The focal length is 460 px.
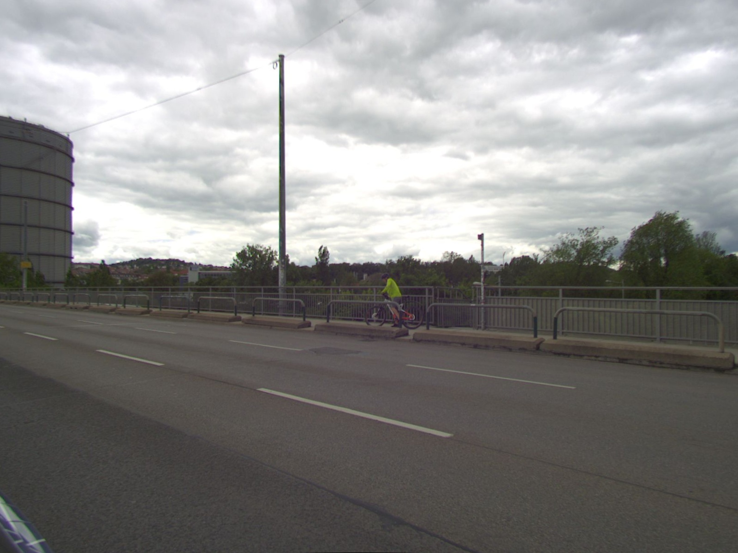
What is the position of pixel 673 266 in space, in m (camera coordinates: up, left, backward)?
(1.11, -35.19, -53.70)

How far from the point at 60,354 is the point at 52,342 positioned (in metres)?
2.36

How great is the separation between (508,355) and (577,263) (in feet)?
155

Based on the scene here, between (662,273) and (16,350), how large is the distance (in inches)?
2474

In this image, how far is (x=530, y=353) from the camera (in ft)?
33.4

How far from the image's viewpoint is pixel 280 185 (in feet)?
69.8

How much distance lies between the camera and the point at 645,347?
10.5 metres

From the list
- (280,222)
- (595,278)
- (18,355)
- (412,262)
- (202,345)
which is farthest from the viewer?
(595,278)

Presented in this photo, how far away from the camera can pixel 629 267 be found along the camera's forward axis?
2197 inches

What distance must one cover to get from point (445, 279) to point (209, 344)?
24.8 meters

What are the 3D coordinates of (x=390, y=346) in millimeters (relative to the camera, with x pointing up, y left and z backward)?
(-1713, -549, -11561)

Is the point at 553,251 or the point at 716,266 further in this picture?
the point at 716,266

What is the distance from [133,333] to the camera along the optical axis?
14329 millimetres

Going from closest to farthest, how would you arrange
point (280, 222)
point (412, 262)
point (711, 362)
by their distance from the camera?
point (711, 362) < point (280, 222) < point (412, 262)

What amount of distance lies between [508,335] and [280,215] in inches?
484

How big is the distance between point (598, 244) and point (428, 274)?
27.4m

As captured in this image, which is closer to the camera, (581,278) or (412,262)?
(412,262)

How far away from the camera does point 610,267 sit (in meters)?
52.0

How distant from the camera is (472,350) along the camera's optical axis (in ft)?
35.7

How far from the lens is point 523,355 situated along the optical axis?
1011 cm

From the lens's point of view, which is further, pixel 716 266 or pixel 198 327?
pixel 716 266

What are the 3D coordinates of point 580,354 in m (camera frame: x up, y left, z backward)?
(-1.53, -4.31, -9.41)

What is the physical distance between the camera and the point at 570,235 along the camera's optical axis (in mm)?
53176
